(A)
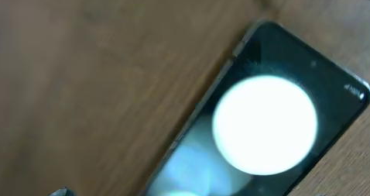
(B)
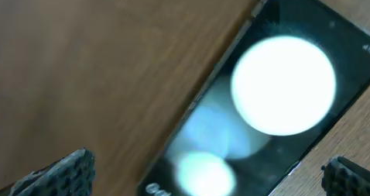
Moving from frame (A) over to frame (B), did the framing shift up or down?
Down
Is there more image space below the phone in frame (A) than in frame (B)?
No
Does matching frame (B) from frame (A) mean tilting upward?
No
